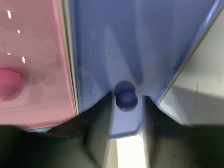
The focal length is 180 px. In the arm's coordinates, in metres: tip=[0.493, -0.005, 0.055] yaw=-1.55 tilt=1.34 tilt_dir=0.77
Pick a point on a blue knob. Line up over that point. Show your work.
Blue knob: at (125, 98)
Going straight down, the gripper lands at: (126, 98)
Error right in the picture ≈ 0.009 m
Error up in the picture ≈ 0.002 m
Picture right, in the arm's axes = (cos(yaw), sin(yaw)) = (cos(-1.55), sin(-1.55)) = (0.021, -1.000)
Picture up, in the arm's axes = (-sin(yaw), cos(yaw)) = (1.000, 0.021)
Move = error right * picture right + error up * picture up = 0.009 * (0.021, -1.000) + 0.002 * (1.000, 0.021) = (0.002, -0.009) m
Goal = tip + move = (0.493, -0.005) + (0.002, -0.009) = (0.495, -0.014) m
Distance to move = sqrt(0.002^2 + (-0.009)^2) = 0.009 m
Already lined up (within 0.02 m)? 0.009 < 0.02, so yes
